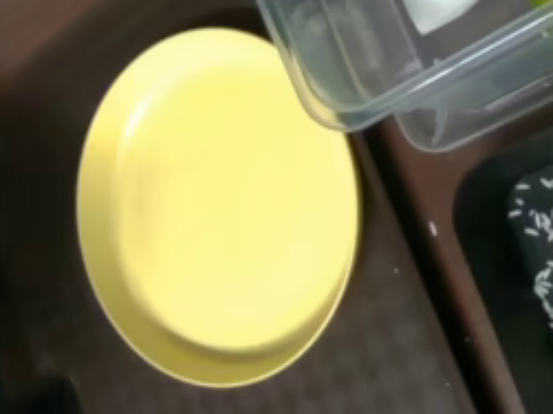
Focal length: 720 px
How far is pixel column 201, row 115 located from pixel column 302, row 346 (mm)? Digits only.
139
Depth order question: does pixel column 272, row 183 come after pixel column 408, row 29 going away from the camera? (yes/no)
yes
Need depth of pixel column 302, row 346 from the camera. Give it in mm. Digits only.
351
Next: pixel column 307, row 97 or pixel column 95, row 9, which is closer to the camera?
pixel column 307, row 97
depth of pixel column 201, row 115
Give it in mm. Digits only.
405
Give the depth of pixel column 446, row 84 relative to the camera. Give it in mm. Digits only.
231
